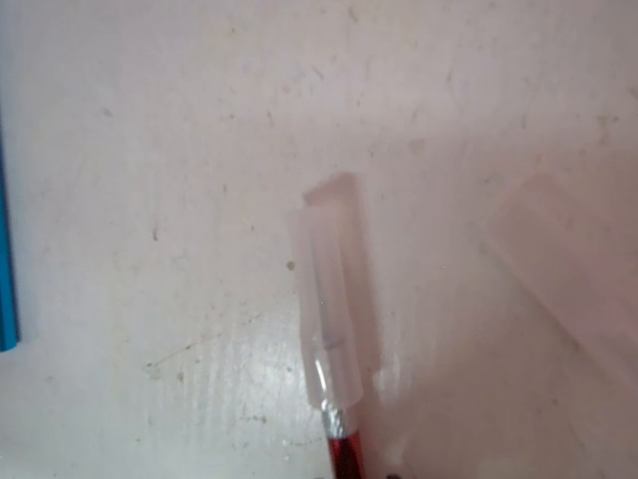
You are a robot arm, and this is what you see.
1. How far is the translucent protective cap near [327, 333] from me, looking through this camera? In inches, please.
3.9 inches from the camera.
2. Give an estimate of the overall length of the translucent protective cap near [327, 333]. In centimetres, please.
Somewhere around 4.6 centimetres.
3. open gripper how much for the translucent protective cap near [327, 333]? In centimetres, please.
Something like 1.2 centimetres.
